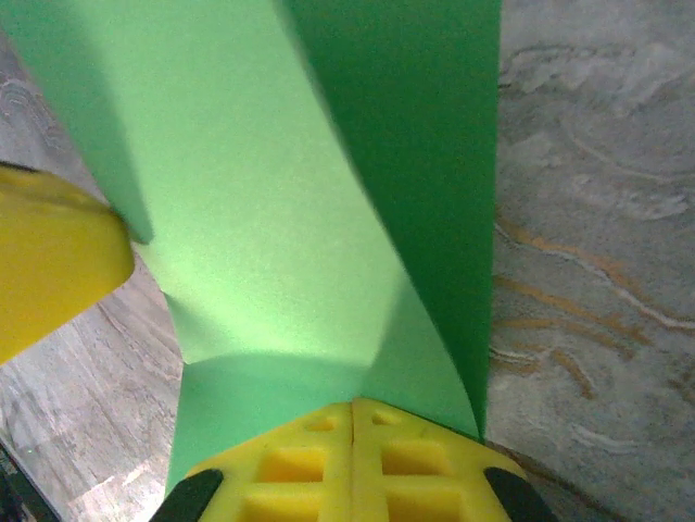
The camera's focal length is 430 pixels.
the spot at pixel (292, 114) depth value = 86 millimeters
depth at the spot at pixel (547, 122) = 60 millimeters
farther from lens, the spot at pixel (102, 472) or the spot at pixel (342, 83) = The spot at pixel (102, 472)
more distant: the spot at pixel (590, 286) or the spot at pixel (278, 248) = The spot at pixel (278, 248)
